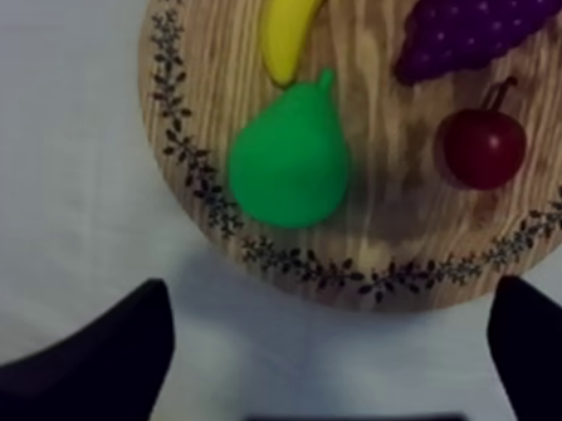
Question: Not the length, the width: how wide is the green plastic pear near <288, 156> in centimetres?
Answer: 6.7 centimeters

Question: In terms of distance to the camera, which is greater: the green plastic pear near <288, 156> or the round wooden board near <424, 239>?
Answer: the round wooden board

Question: Give me the direct distance from the green plastic pear near <288, 156> to the small red fruit near <485, 138>. Report lengths in centimetres.
Answer: 10.9 centimeters

Question: Length of the straight line joining the banana near <283, 43> and the round wooden board near <424, 239> in centimetres?
Answer: 15.4 centimeters

